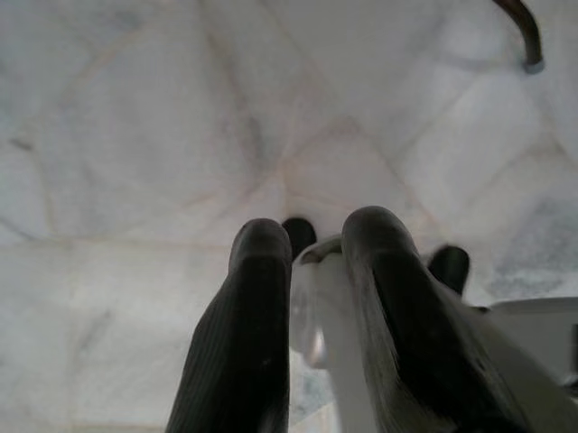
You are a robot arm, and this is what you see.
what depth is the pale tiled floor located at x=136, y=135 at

0.596 metres

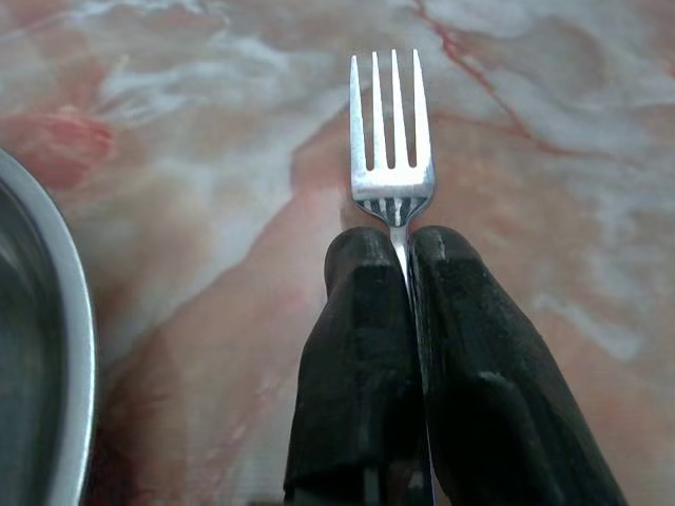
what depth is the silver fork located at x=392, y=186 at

0.128 metres

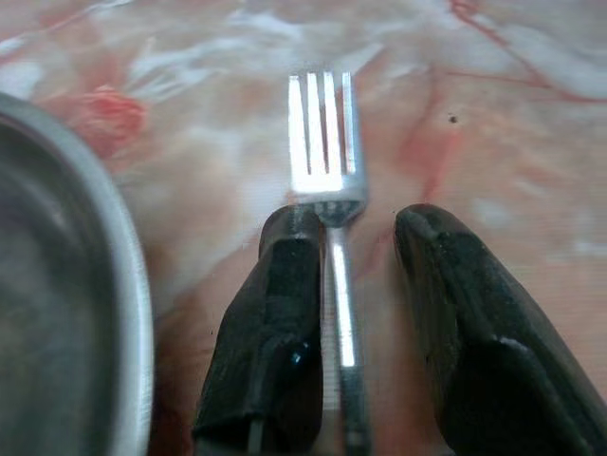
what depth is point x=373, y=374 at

0.092 metres

